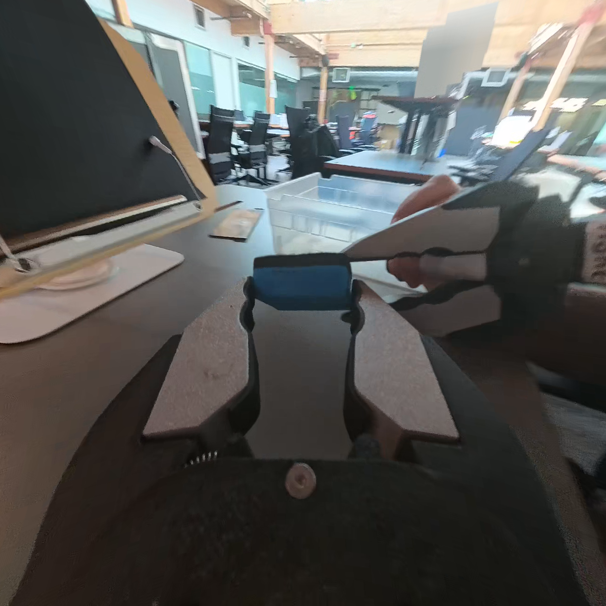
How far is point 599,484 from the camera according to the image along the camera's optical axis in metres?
0.307

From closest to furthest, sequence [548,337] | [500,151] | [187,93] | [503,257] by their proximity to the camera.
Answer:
[503,257]
[548,337]
[187,93]
[500,151]

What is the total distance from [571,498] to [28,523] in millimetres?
327

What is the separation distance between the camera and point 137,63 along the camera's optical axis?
32.2cm

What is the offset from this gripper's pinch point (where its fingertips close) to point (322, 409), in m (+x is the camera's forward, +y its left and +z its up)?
(0.054, -0.016, -0.101)

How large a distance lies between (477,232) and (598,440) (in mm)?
1488

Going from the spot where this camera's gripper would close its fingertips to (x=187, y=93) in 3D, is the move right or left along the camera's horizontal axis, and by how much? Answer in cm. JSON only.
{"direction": "left", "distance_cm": 36.9}

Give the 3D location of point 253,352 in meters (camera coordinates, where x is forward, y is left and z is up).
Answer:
(0.086, 0.017, -0.017)

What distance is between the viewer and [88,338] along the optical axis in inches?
10.05

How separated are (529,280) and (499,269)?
19 mm

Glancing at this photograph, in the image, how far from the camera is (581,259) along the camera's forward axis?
161 millimetres

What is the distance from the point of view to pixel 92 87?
26.9 cm

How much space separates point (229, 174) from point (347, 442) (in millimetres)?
3174

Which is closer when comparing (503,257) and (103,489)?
(103,489)

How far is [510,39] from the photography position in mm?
4588

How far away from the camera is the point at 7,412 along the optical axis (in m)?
0.191

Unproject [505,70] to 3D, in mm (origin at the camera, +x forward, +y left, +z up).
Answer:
(4785, -3817, 4369)

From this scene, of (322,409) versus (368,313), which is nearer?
(368,313)

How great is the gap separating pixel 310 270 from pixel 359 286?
2.5cm

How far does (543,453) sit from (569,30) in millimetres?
7627

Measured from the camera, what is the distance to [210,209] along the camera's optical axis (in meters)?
0.372

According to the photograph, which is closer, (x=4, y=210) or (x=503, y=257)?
(x=503, y=257)

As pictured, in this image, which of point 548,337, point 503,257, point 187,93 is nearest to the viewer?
point 503,257

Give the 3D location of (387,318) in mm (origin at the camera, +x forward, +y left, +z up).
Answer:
(100, -33, -6)

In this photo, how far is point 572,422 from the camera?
1.068 m

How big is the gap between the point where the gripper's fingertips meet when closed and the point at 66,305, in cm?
30.4

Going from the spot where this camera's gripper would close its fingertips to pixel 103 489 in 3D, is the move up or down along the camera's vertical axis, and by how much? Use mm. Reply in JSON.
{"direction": "down", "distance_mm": 52}
